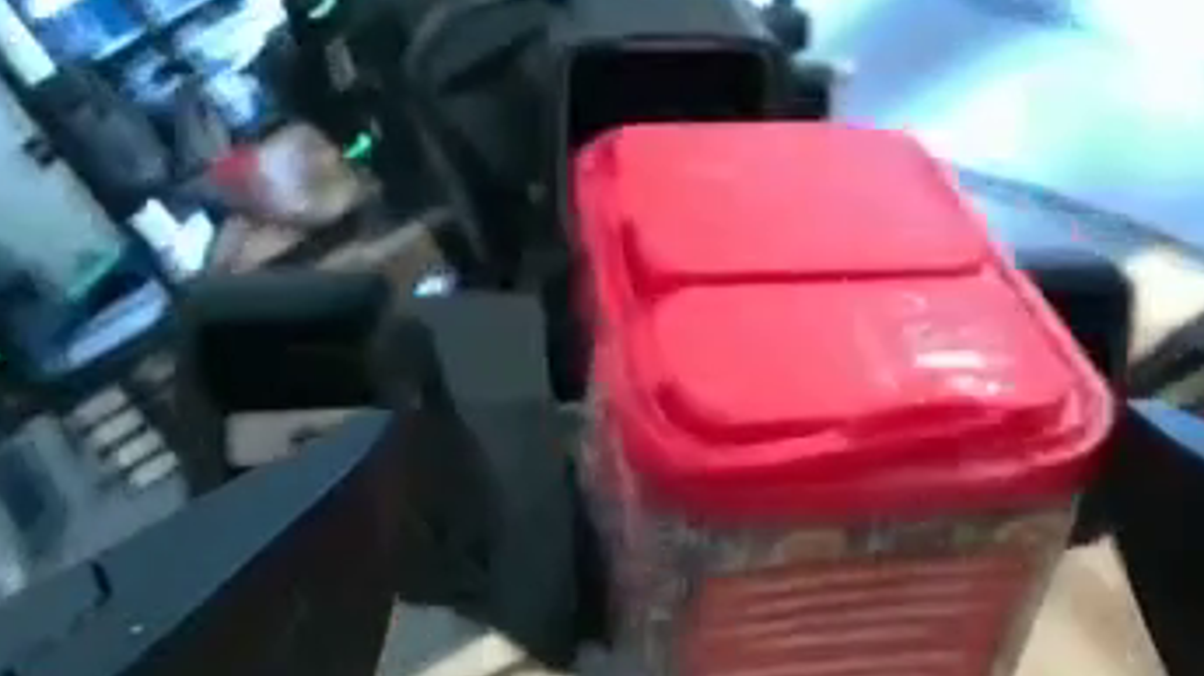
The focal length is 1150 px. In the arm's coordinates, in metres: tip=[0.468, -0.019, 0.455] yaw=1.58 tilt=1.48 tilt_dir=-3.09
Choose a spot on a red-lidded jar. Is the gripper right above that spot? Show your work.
Red-lidded jar: at (855, 404)
Where the gripper would land: (784, 472)
Offset right in the picture ≈ 0.009 m
Offset up in the picture ≈ -0.003 m
Picture right, in the arm's axes = (cos(yaw), sin(yaw)) = (cos(1.58), sin(1.58)) = (-0.009, 1.000)
Picture up, in the arm's axes = (-sin(yaw), cos(yaw)) = (-1.000, -0.009)
Move = offset right × picture right + offset up × picture up = 0.009 × (-0.009, 1.000) + (-0.003) × (-1.000, -0.009) = (0.003, 0.009) m
Target = tip + move = (0.468, -0.019) + (0.003, 0.009) = (0.471, -0.010) m
Distance to move = √(0.003² + 0.009²) = 0.009 m
Lined up (within 0.02 m)? 0.009 < 0.02, so yes
